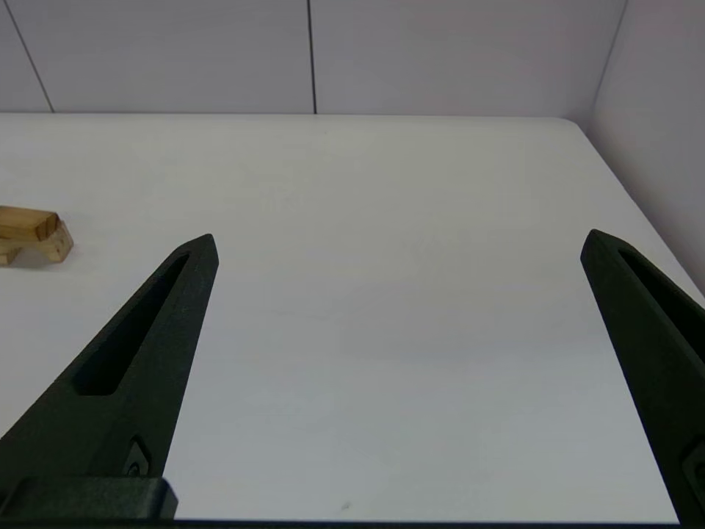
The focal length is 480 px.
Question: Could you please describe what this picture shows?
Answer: A robot gripper's two dark fingers are held over a mostly empty white table, with a light-wood piece at the left edge and pale panels behind.

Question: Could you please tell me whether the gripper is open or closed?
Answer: The gripper is open.

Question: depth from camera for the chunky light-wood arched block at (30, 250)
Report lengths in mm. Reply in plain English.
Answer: The depth at the chunky light-wood arched block at (30, 250) is 448 millimeters.

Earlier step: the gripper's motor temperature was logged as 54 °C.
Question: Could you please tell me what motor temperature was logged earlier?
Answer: The logged motor temperature was 54 °C.

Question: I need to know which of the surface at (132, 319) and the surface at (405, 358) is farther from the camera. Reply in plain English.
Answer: Of the surface at (132, 319) and the surface at (405, 358), the one with the larger depth is the surface at (405, 358).

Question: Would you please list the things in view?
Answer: Two dark gripper fingers, a white table, a wooden piece, pale wall panels

